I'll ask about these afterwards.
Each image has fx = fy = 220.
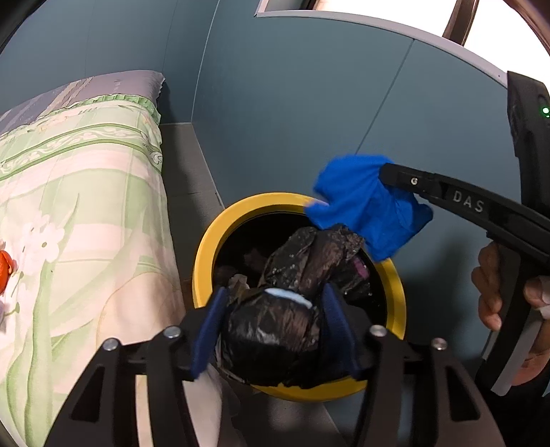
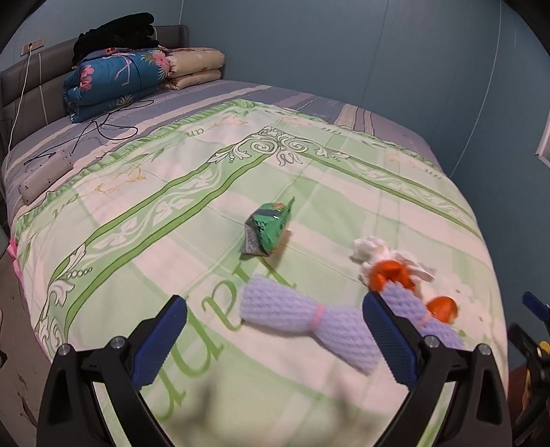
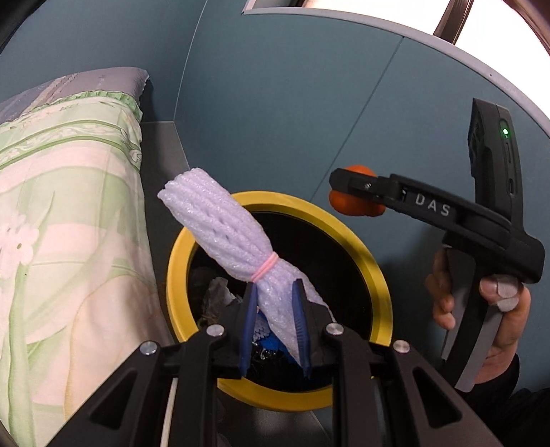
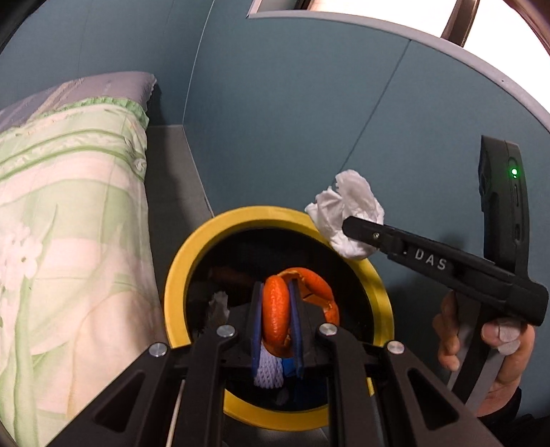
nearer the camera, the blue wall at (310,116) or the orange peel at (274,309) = The orange peel
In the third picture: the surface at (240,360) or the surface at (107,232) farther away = The surface at (107,232)
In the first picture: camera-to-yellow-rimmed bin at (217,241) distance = 24 centimetres
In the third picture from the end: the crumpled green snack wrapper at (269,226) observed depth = 25 centimetres
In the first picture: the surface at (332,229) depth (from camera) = 15 centimetres
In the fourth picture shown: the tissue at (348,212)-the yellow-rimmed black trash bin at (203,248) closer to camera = The tissue
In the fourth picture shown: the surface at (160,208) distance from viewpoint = 93 centimetres
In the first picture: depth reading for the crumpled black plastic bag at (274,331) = 9 centimetres
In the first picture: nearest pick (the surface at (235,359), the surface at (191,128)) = The surface at (235,359)
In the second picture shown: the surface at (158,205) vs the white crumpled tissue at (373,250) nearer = The white crumpled tissue at (373,250)
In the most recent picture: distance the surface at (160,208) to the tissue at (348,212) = 96 centimetres
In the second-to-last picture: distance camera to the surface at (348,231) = 32 centimetres
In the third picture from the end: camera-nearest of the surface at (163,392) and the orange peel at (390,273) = The surface at (163,392)
